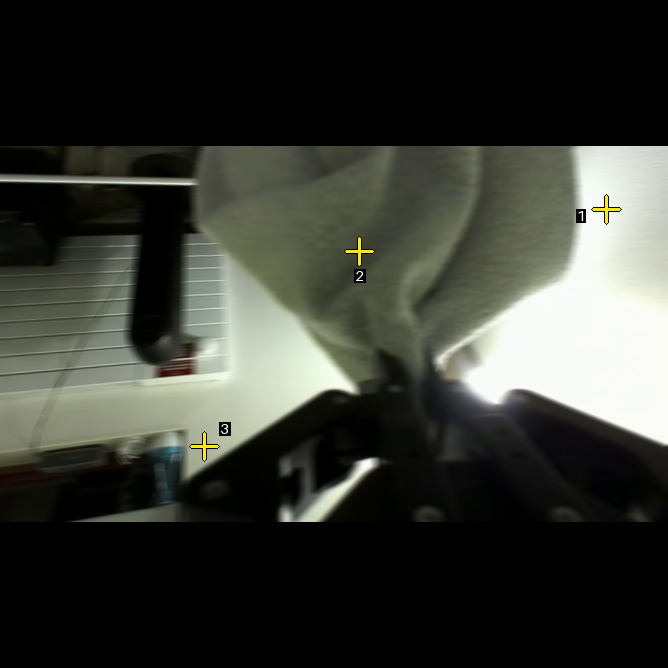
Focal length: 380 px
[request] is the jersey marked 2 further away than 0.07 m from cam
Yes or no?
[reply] Yes.
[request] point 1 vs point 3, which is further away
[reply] Point 3.
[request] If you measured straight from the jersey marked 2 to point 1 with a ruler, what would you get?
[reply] 1.09 m.
